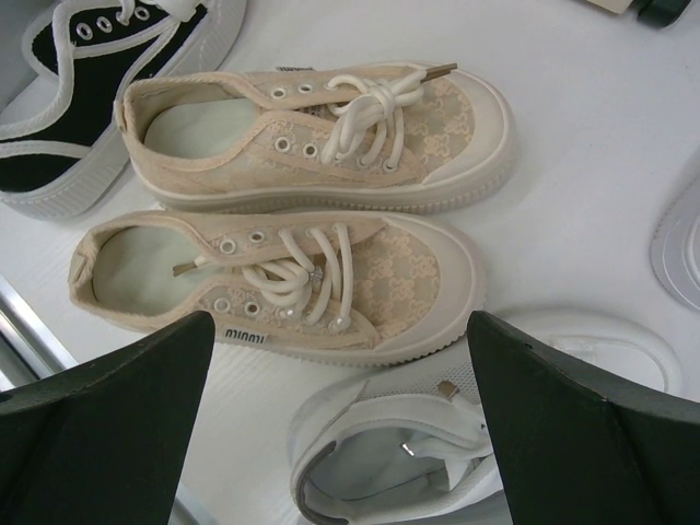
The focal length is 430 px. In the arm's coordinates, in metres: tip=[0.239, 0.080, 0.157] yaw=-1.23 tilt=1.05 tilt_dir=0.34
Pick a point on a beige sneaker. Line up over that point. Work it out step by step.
Beige sneaker: pixel (365, 289)
Going straight down, the gripper lands at: (343, 331)
Gap right in the picture ~ 0.012 m
Gap up in the picture ~ 0.023 m
Picture right, in the arm's axes = (cos(yaw), sin(yaw)) = (cos(-1.23), sin(-1.23)) = (0.334, -0.942)
Picture up, in the arm's axes = (-sin(yaw), cos(yaw)) = (0.942, 0.334)
Move = gap right * picture right + gap up * picture up = 0.012 * (0.334, -0.942) + 0.023 * (0.942, 0.334) = (0.026, -0.004) m
Goal = tip + move = (0.239, 0.080) + (0.026, -0.004) = (0.265, 0.076) m
Length of the move = sqrt(0.026**2 + (-0.004)**2) = 0.026 m
Lined up to begin with (within 0.02 m)? 0.026 >= 0.02, so no
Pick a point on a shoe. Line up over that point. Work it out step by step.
Shoe: pixel (85, 48)
Going straight down, the gripper lands at: (343, 331)
Gap right in the picture ~ -0.152 m
Gap up in the picture ~ 0.163 m
Picture right, in the arm's axes = (cos(yaw), sin(yaw)) = (cos(-1.23), sin(-1.23)) = (0.334, -0.942)
Picture up, in the arm's axes = (-sin(yaw), cos(yaw)) = (0.942, 0.334)
Move = gap right * picture right + gap up * picture up = -0.152 * (0.334, -0.942) + 0.163 * (0.942, 0.334) = (0.103, 0.198) m
Goal = tip + move = (0.239, 0.080) + (0.103, 0.198) = (0.342, 0.278) m
Length of the move = sqrt(0.103**2 + 0.198**2) = 0.223 m
Lined up to begin with (within 0.02 m)? 0.223 >= 0.02, so no
